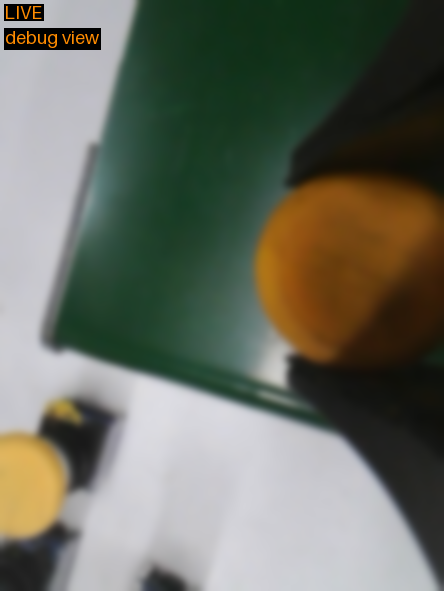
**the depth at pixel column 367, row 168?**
It's about 11.0 cm away.

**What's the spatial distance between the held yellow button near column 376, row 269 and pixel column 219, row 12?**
It comes to 13.6 cm.

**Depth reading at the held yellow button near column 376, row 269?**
10.4 cm from the camera.

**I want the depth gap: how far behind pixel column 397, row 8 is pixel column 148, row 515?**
8.9 cm farther.

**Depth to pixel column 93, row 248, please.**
Roughly 20.3 cm.

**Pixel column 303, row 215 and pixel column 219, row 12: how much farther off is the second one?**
by 8.7 cm

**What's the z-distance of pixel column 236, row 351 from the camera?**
19.5 cm, roughly.

